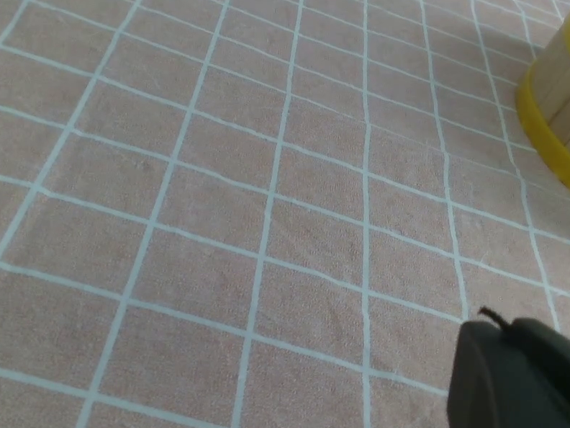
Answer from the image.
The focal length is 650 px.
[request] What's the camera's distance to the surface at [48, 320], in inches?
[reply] 9
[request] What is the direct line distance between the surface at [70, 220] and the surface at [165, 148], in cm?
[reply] 7
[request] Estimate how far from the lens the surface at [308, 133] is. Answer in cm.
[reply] 38
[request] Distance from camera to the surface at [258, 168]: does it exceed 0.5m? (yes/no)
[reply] no
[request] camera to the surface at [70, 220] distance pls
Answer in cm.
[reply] 27
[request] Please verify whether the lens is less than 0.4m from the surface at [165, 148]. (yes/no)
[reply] yes
